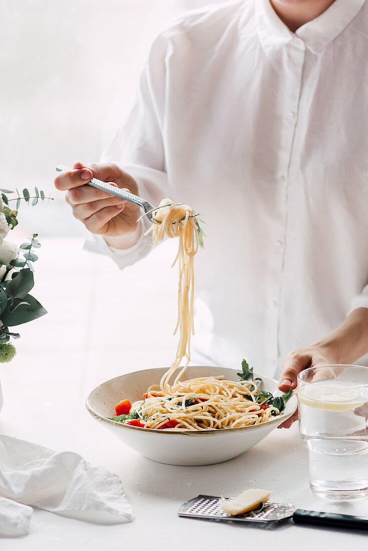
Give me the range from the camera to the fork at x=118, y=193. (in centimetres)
112.1 cm or so.
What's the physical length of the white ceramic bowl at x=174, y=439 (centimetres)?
Probably 22.1 cm.
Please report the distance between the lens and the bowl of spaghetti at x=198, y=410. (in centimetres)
Roughly 106.7 cm from the viewpoint.
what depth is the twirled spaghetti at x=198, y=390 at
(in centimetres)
Looks like 114.0 cm.
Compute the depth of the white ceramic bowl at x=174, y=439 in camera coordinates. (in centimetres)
It's 98.2 cm away.
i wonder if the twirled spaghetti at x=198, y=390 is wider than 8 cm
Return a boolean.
true
